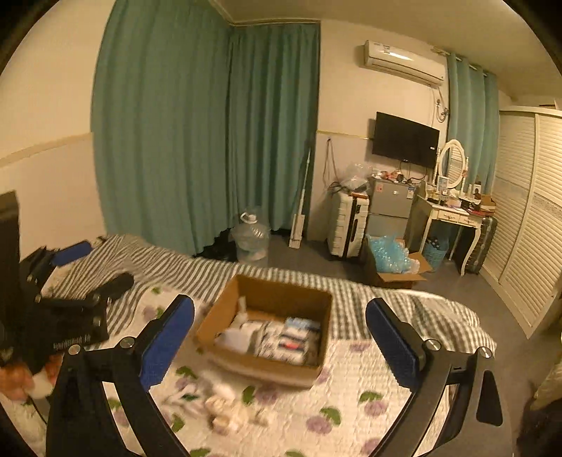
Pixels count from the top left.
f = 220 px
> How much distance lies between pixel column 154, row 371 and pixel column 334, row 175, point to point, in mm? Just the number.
2180
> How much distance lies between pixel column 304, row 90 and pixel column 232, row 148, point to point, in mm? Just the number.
954
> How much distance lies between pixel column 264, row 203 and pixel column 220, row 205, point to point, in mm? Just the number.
480
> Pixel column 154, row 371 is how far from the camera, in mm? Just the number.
65
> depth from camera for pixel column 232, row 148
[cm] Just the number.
206
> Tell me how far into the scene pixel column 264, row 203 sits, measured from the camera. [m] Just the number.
2.33
